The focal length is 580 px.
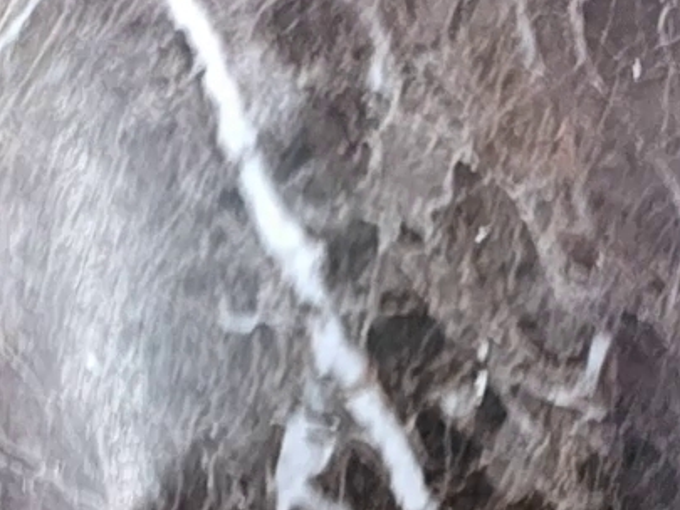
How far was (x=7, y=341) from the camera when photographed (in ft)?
0.316

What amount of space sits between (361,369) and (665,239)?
0.198 ft

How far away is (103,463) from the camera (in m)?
0.095

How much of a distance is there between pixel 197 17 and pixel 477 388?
8.3 cm

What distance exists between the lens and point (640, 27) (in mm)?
96

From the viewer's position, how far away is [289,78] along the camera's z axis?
0.097m

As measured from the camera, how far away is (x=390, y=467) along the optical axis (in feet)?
0.306

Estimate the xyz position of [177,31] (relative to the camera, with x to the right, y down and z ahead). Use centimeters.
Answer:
(-3.0, -4.1, 9.8)

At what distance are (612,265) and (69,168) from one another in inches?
3.91

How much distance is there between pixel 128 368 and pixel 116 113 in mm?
46

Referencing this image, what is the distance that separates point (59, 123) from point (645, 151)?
0.109m

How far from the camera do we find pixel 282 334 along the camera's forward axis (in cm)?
9.5

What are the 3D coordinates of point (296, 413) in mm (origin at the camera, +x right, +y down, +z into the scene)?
(-8, 27, 94)

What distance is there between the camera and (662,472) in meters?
0.092

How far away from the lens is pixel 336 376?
3.71 inches

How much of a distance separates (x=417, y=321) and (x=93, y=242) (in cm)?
5.9

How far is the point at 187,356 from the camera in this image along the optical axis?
95 mm

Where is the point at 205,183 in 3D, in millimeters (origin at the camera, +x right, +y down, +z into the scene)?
(-23, -12, 97)
